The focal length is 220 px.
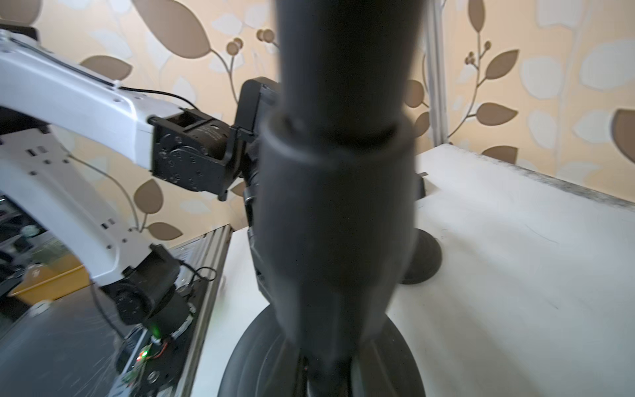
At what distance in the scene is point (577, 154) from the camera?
0.40 m

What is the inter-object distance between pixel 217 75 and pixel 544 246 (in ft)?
2.38

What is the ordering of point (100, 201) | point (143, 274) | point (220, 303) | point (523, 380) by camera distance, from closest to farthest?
point (523, 380)
point (100, 201)
point (143, 274)
point (220, 303)

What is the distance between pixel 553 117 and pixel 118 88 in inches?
26.59

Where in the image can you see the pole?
(336,172)

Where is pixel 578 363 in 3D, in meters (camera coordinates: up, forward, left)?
(-0.153, 0.214, -0.248)

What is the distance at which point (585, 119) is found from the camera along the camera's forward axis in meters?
0.37

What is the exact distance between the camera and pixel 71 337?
0.49 meters

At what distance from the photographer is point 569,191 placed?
386 mm

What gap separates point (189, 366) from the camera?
1.121 ft

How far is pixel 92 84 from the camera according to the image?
227mm

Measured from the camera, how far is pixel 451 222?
0.41 m

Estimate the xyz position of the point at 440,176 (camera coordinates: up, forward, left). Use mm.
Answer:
(43, 553, -291)

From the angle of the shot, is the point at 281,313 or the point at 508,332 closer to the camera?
the point at 281,313

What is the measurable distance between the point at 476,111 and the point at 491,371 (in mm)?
552

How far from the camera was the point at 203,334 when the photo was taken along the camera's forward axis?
0.39 m

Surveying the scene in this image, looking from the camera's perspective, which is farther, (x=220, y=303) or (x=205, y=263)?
(x=205, y=263)

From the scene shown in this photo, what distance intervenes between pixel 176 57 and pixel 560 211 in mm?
825
